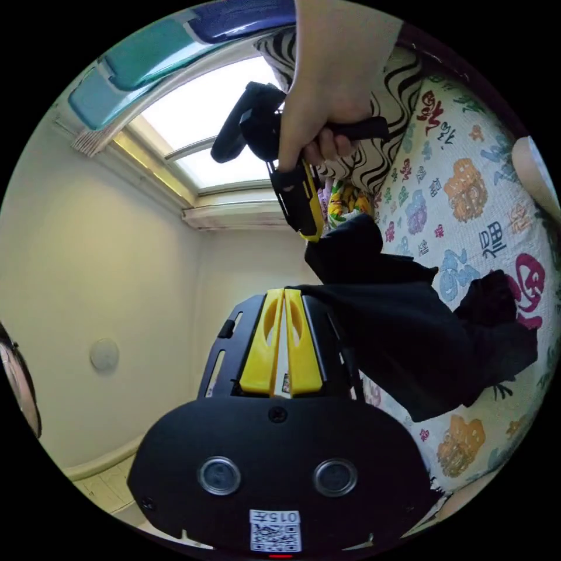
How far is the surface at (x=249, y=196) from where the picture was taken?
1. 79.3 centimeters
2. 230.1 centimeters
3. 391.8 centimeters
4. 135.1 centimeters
2

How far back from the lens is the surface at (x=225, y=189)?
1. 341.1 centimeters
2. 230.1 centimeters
2

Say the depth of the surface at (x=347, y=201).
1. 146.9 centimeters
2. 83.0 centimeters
1

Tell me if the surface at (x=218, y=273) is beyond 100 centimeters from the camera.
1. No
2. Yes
2

